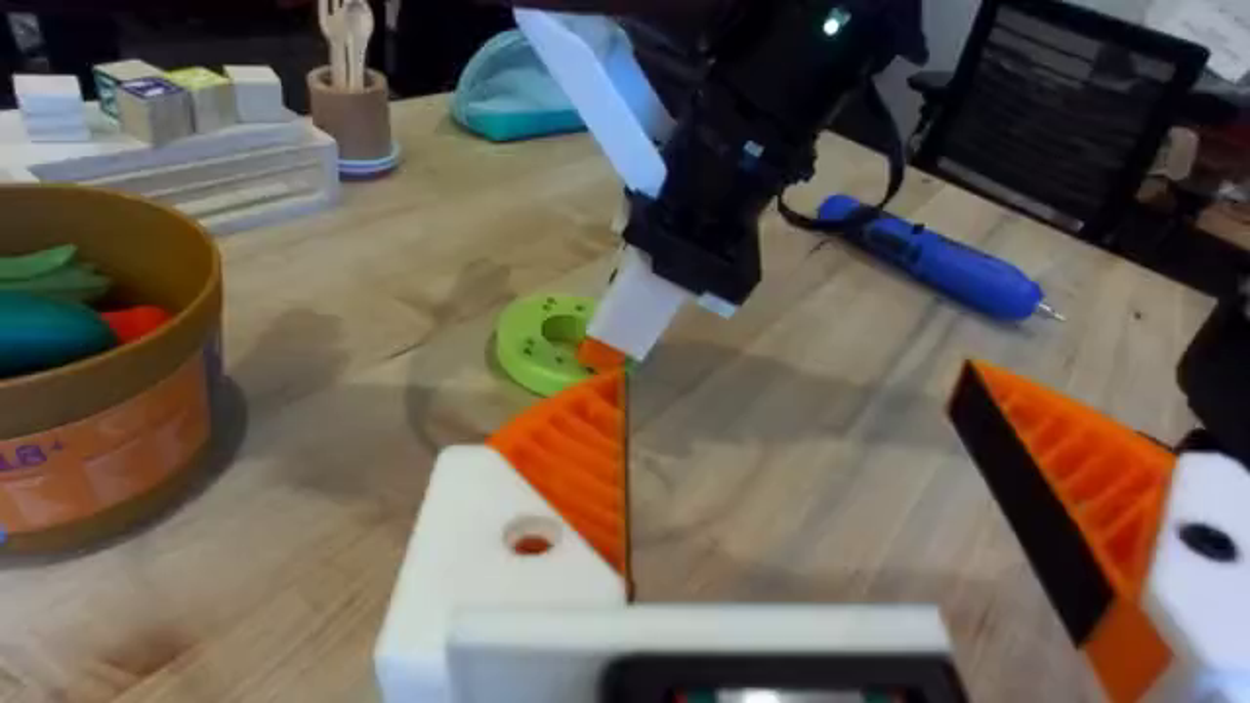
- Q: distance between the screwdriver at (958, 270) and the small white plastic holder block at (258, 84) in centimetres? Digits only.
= 56.0
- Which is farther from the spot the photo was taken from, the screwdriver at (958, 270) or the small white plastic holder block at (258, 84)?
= screwdriver
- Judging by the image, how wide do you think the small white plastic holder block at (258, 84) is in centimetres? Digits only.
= 3.2
